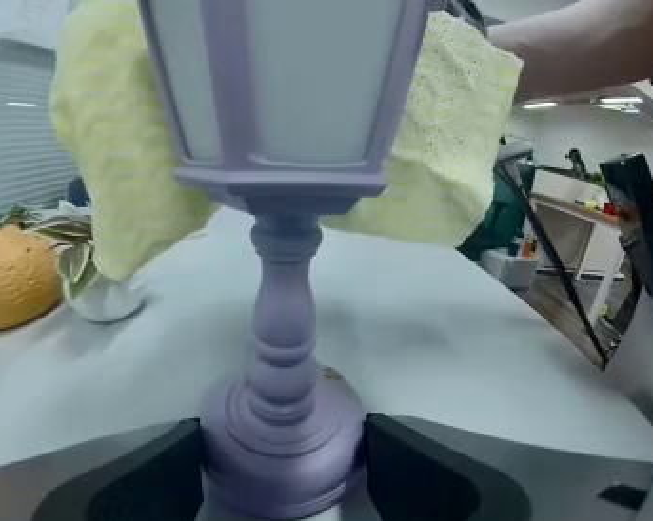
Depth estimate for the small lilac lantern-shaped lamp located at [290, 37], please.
Roughly 37 millimetres.

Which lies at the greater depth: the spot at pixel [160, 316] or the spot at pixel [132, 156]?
The spot at pixel [160, 316].

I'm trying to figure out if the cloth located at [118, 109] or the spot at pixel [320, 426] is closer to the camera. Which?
The cloth located at [118, 109].

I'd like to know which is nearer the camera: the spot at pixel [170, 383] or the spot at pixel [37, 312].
The spot at pixel [170, 383].

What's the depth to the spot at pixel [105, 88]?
Roughly 65 millimetres.

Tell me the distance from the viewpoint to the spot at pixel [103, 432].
Roughly 94 millimetres.

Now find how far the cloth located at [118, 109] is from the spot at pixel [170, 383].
Roughly 132 millimetres.

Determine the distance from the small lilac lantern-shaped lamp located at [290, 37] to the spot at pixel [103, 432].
Roughly 159 millimetres.

